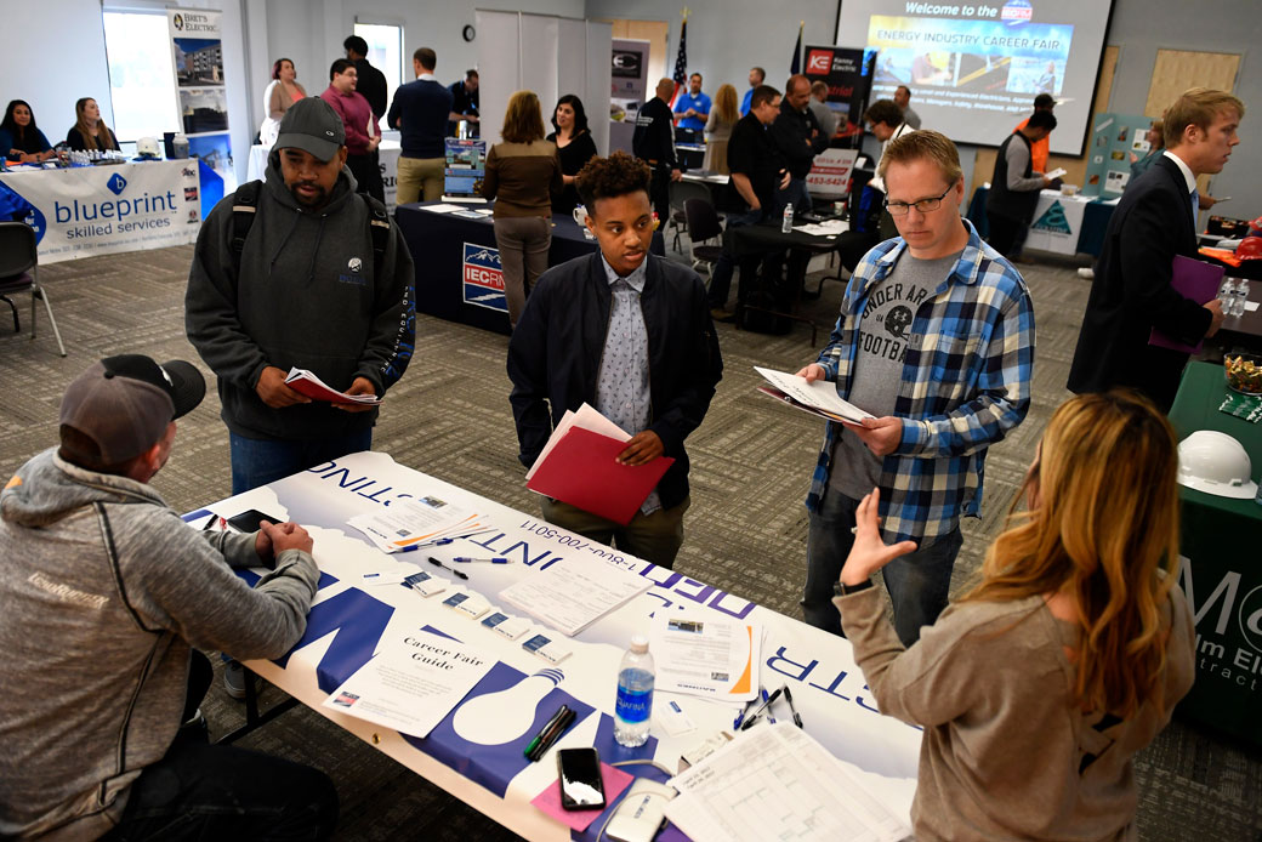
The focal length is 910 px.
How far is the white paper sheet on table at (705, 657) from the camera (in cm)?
179.4
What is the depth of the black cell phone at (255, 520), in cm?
218.0
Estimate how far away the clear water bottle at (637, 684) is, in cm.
153.0
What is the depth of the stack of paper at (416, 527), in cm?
224.6
